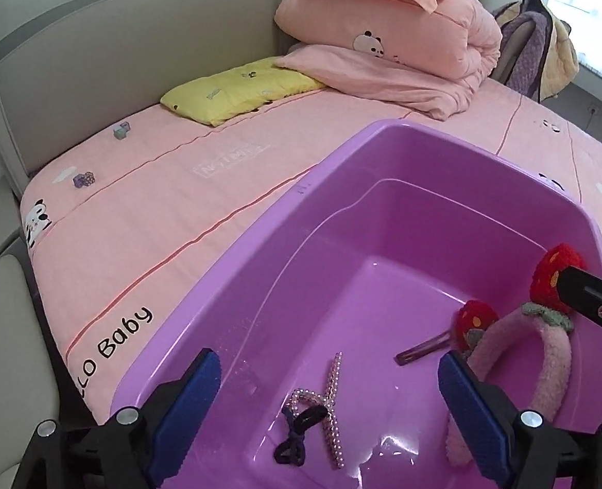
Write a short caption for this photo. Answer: Hair accessories in a tub beside a bed
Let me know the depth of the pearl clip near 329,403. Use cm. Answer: ~25.7 cm
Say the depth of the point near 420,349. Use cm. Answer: ~31.8 cm
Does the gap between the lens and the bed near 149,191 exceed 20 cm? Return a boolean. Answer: True
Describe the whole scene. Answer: A purple tub sits in front of a bed with pink bedding decorated with pandas, a yellow pillow and a folded pink quilt. Inside the tub are a fuzzy pink headband with red strawberry-like decorations, a beaded bow-shaped item, a dark hair accessory and a slim brown item. Dark gripper fingers with blue pads reach in from the bottom of the view.
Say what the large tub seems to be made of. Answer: Smooth, glossy plastic
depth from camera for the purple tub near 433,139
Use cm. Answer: ~28.7 cm
